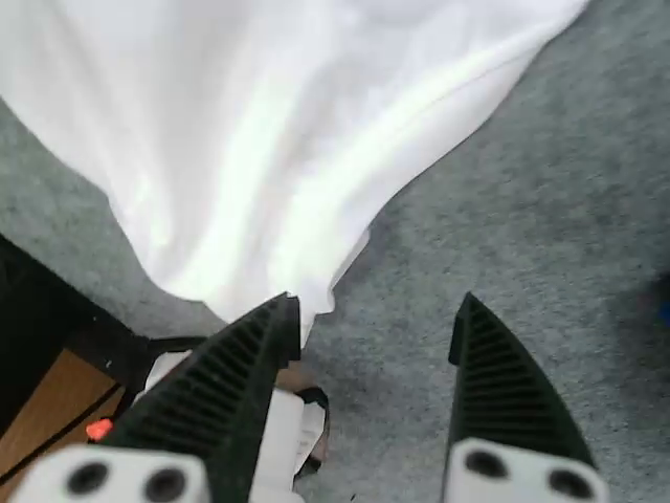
The z-distance from the camera to the point at (585, 150) is seven inches.
Of the point at (79, 266) and the point at (135, 83), the more distant from the viewpoint is the point at (79, 266).
Of the two, the point at (219, 74) and the point at (172, 294), the farther is the point at (172, 294).
The point at (245, 42) has a depth from the camera of six inches.
From the point at (219, 74) to the point at (172, 294) it is four inches.
